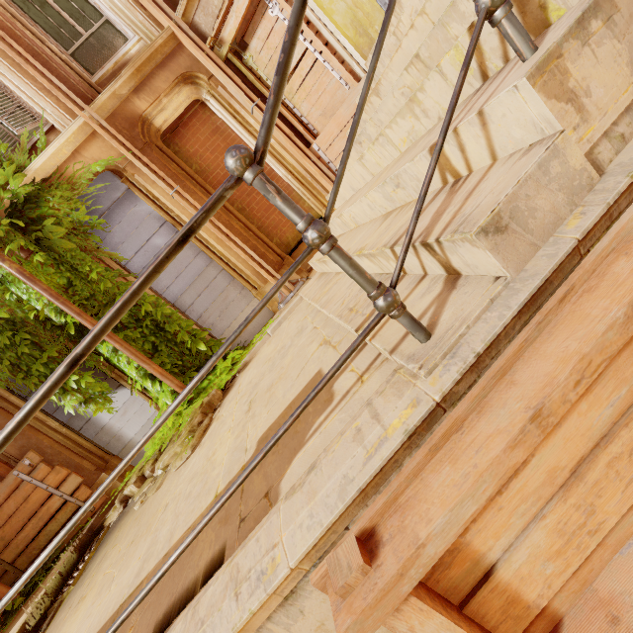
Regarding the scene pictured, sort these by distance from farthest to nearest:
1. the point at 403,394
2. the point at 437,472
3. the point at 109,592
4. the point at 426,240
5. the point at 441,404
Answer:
the point at 109,592
the point at 426,240
the point at 403,394
the point at 441,404
the point at 437,472

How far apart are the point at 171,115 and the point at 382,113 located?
4.70 m

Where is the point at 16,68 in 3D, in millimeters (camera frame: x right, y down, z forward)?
(-4961, -4094, 5230)

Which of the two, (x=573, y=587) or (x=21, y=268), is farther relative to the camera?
(x=21, y=268)

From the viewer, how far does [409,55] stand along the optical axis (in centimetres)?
302

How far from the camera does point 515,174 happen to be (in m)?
1.13

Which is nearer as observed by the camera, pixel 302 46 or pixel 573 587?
pixel 573 587

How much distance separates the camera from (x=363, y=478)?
3.53 feet

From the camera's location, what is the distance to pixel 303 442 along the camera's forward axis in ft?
5.97

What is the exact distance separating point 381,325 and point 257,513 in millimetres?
1192

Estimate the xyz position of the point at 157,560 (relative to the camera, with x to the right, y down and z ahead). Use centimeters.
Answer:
(-118, 181, 235)

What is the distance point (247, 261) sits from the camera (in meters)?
6.15

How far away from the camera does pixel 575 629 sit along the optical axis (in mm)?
1112

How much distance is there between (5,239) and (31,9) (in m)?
4.19

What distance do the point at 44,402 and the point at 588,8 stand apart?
7.28ft

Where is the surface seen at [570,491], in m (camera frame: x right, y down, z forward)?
(0.85, 0.59, 1.06)

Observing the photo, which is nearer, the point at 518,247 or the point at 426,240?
the point at 518,247

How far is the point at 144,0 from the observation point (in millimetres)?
5367

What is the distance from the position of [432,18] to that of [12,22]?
693cm

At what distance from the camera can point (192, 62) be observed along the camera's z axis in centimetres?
575

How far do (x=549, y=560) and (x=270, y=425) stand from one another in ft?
5.80

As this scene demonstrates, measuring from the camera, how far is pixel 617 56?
1.08m

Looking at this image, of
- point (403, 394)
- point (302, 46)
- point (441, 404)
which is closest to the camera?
point (441, 404)
